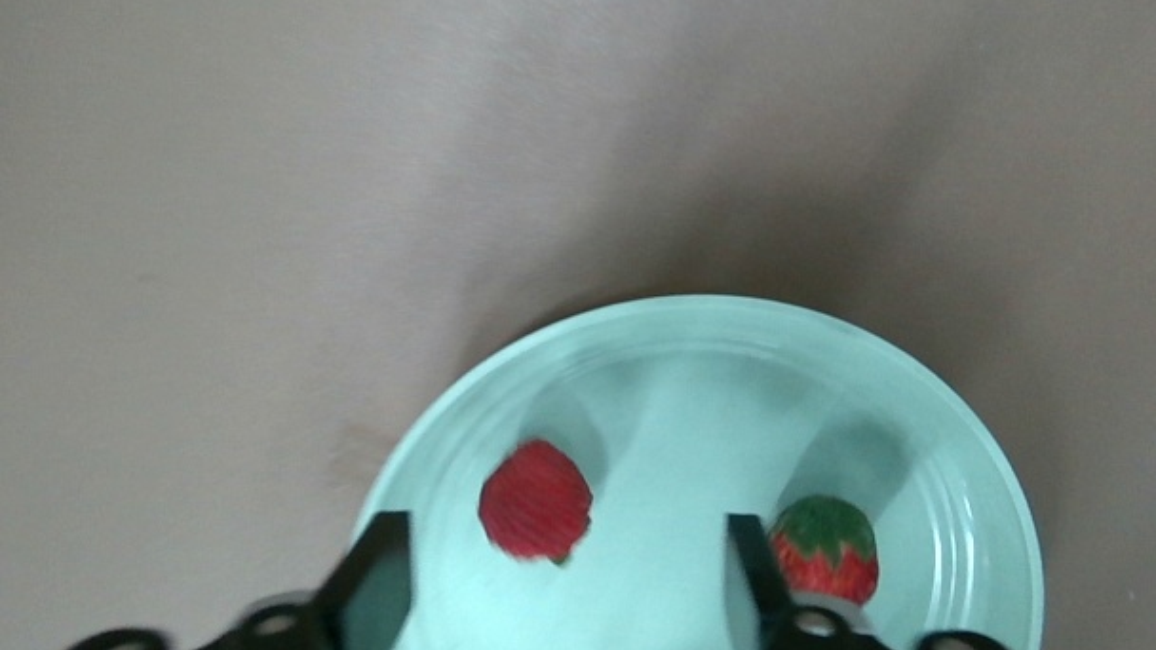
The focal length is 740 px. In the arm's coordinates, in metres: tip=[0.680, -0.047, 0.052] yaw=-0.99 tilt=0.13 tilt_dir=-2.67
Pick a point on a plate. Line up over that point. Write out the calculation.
Plate: pixel (698, 409)
Where the gripper would land: (582, 436)
Gap right in the image ≈ 0.035 m
Gap up in the image ≈ 0.007 m
Image right, in the arm's axes = (cos(yaw), sin(yaw)) = (cos(-0.99), sin(-0.99)) = (0.549, -0.836)
Image up, in the arm's axes = (-sin(yaw), cos(yaw)) = (0.836, 0.549)
Move = gap right × image right + gap up × image up = 0.035 × (0.549, -0.836) + 0.007 × (0.836, 0.549) = (0.025, -0.025) m
New position = tip + move = (0.680, -0.047) + (0.025, -0.025) = (0.705, -0.072) m
Distance to move = √(0.025² + (-0.025)²) = 0.035 m
Lined up before the move (within 0.02 m)? 0.035 ≥ 0.02, so no
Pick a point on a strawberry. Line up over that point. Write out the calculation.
Strawberry: pixel (535, 504)
Where the gripper would land: (582, 436)
Gap right in the image ≈ -0.012 m
Gap up in the image ≈ -0.009 m
Image right, in the arm's axes = (cos(yaw), sin(yaw)) = (cos(-0.99), sin(-0.99)) = (0.549, -0.836)
Image up, in the arm's axes = (-sin(yaw), cos(yaw)) = (0.836, 0.549)
Move = gap right × image right + gap up × image up = -0.012 × (0.549, -0.836) + (-0.009) × (0.836, 0.549) = (-0.014, 0.005) m
New position = tip + move = (0.680, -0.047) + (-0.014, 0.005) = (0.666, -0.042) m
Distance to move = √((-0.014)² + 0.005²) = 0.015 m
Lined up before the move (within 0.02 m)? 0.015 < 0.02, so yes
